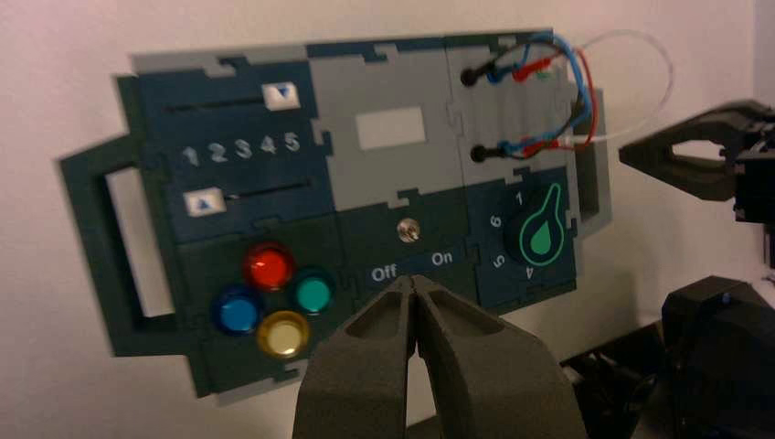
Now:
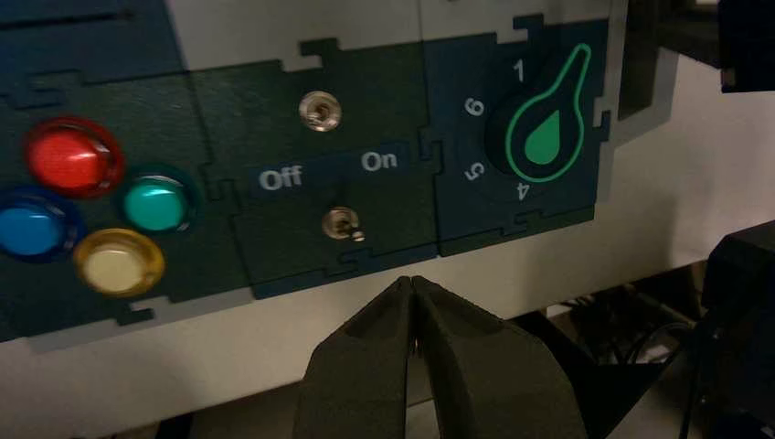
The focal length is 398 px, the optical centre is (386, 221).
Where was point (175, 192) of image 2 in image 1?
[323, 285]
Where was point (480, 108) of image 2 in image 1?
[498, 222]
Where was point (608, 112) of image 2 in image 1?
[574, 219]
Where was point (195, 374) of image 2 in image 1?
out of view
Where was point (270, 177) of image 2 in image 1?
[378, 272]
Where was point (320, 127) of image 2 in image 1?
[407, 240]
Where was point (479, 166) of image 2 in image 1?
[501, 258]
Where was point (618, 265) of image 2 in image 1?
[599, 328]
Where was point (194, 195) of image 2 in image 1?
[333, 287]
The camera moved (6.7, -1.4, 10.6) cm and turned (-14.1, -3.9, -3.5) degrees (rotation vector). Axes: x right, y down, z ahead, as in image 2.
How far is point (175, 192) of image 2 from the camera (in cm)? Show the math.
In image 1: (323, 285)
Lens distortion: small
Without the rotation = (323, 285) rotated by (14.1, 3.9, 3.5) degrees = (350, 183)
Disparity in x = 350 − 175 = 175 px
Pixels from centre = 350 − 386 = -36 px
Depth = (focal length × move right − pixels from centre × move ahead) / disparity = (398 × 6.7 − (-36) × 10.6) / 175 = (2666.6 − (-381.6)) / 175 = 3048.2 / 175 = 17.4 cm
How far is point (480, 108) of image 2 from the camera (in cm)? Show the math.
In image 1: (498, 222)
Lens distortion: small
Without the rotation = (498, 222) rotated by (14.1, 3.9, 3.5) degrees = (534, 129)
Disparity in x = 534 − 480 = 54 px
Pixels from centre = 534 − 386 = 148 px
Depth = (focal length × move right − pixels from centre × move ahead) / disparity = (398 × 6.7 − 148 × 10.6) / 54 = (2666.6 − 1568.8) / 54 = 1097.8 / 54 = 20.3 cm
